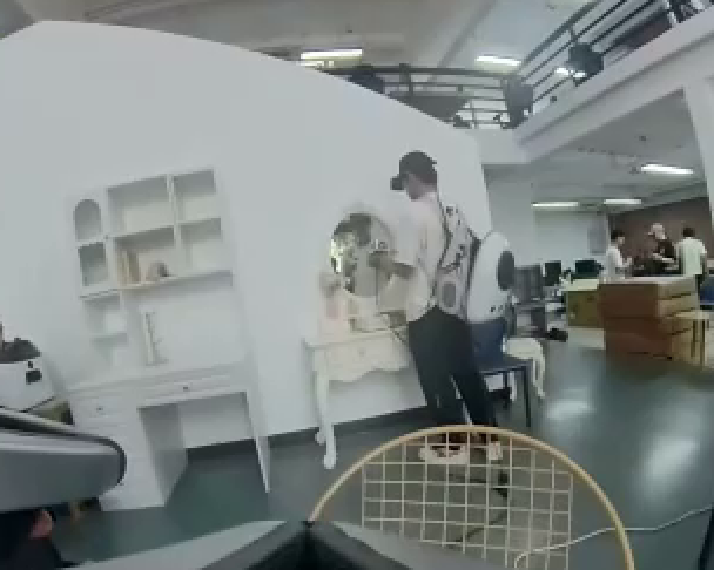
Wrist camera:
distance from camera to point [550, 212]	6.32 m
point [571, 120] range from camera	3.51 m
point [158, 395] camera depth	1.55 m
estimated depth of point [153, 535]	1.25 m
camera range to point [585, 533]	1.08 m
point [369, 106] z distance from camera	2.50 m
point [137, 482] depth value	1.46 m
